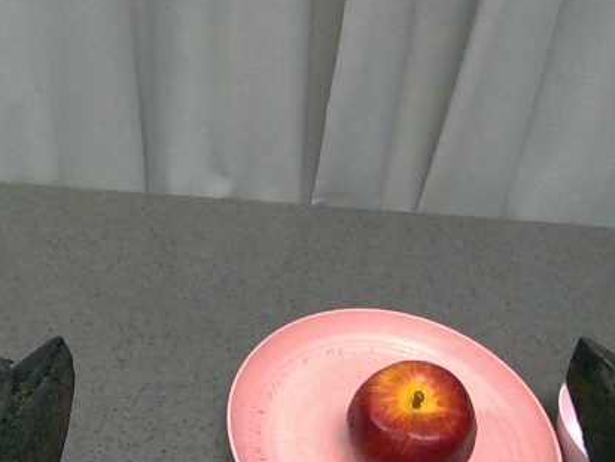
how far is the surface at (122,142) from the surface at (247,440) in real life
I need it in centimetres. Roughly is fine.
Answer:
41 centimetres.
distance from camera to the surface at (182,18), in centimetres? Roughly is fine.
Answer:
61 centimetres.
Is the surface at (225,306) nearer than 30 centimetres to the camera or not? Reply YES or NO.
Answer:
NO.
